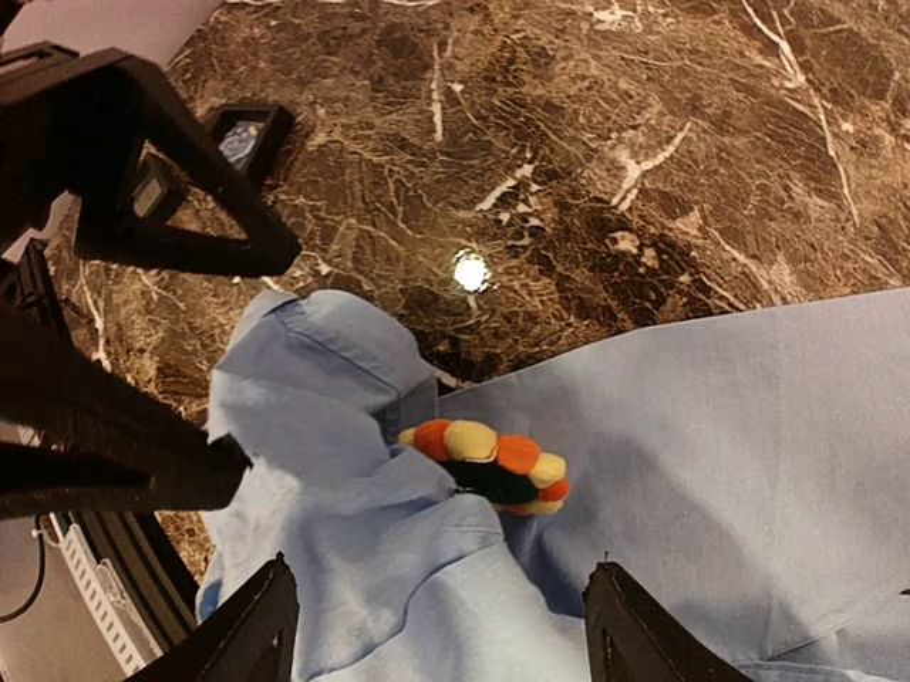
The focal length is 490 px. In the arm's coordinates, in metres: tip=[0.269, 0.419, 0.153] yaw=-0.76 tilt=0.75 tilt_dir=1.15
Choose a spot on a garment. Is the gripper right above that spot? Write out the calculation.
Garment: pixel (415, 593)
Going straight down, the gripper lands at: (491, 551)
Gap right in the image ≈ -0.022 m
Gap up in the image ≈ -0.012 m
Image right, in the arm's axes = (cos(yaw), sin(yaw)) = (cos(-0.76), sin(-0.76)) = (0.725, -0.689)
Image up, in the arm's axes = (-sin(yaw), cos(yaw)) = (0.689, 0.725)
Move = gap right * image right + gap up * image up = -0.022 * (0.725, -0.689) + (-0.012) * (0.689, 0.725) = (-0.024, 0.006) m
Goal = tip + move = (0.269, 0.419) + (-0.024, 0.006) = (0.245, 0.425) m
Distance to move = sqrt((-0.024)^2 + 0.006^2) = 0.025 m
Lined up (within 0.02 m)? 0.025 >= 0.02, so no
